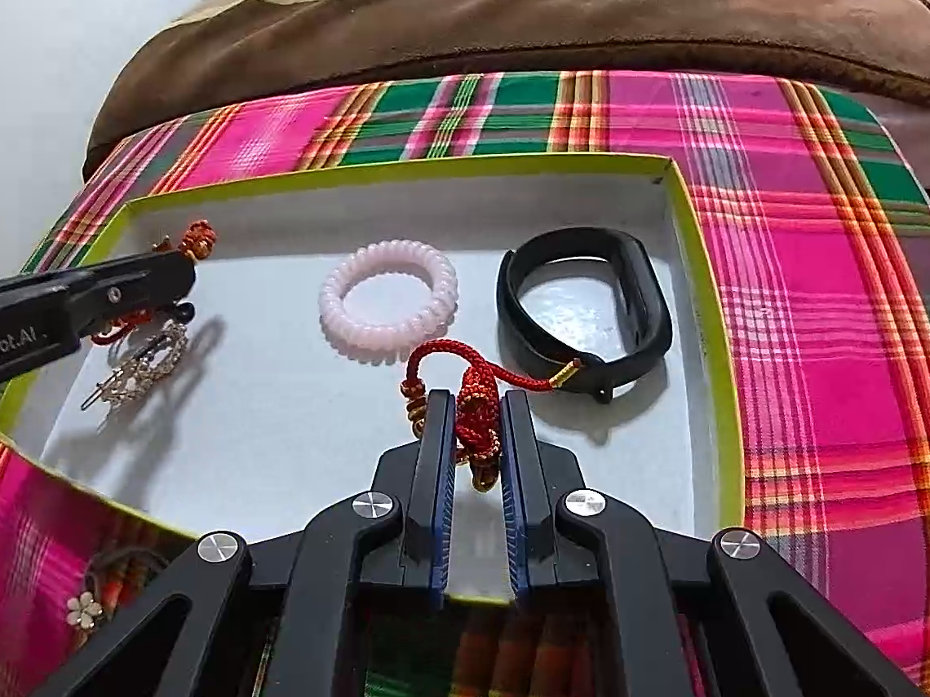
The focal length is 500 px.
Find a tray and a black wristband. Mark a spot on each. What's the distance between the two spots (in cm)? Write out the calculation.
Tray: at (264, 427), depth ~ 16.3 cm
Black wristband: at (541, 354), depth ~ 14.5 cm
Offset in the image plane ~ 9.9 cm
Depth offset = 16.3 - 14.5 = 1.8 cm
Straight-line distance = sqrt(offset in the image plane**2 + depth offset**2) = sqrt(9.9**2 + 1.8**2) = 10.1 cm
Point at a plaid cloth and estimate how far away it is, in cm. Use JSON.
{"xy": [885, 453], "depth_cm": 11.5}
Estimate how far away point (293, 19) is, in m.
0.62
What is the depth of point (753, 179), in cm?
20.7
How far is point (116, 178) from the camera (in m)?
0.32
